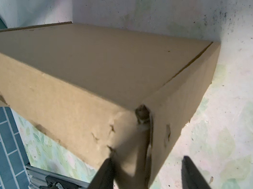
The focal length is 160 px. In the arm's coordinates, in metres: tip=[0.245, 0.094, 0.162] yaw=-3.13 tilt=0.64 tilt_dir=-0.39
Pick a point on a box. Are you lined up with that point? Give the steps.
Box: at (98, 66)
Spot straight below the gripper: (144, 165)
Error right in the picture ~ -0.046 m
Error up in the picture ~ 0.049 m
Picture right, in the arm's axes = (cos(yaw), sin(yaw)) = (cos(-3.13), sin(-3.13)) = (-1.000, -0.012)
Picture up, in the arm's axes = (-sin(yaw), cos(yaw)) = (0.012, -1.000)
Move = error right * picture right + error up * picture up = -0.046 * (-1.000, -0.012) + 0.049 * (0.012, -1.000) = (0.047, -0.048) m
Goal = tip + move = (0.245, 0.094) + (0.047, -0.048) = (0.292, 0.046) m
Distance to move = sqrt(0.047**2 + (-0.048)**2) = 0.067 m
Lined up (within 0.02 m)? 0.067 >= 0.02, so no
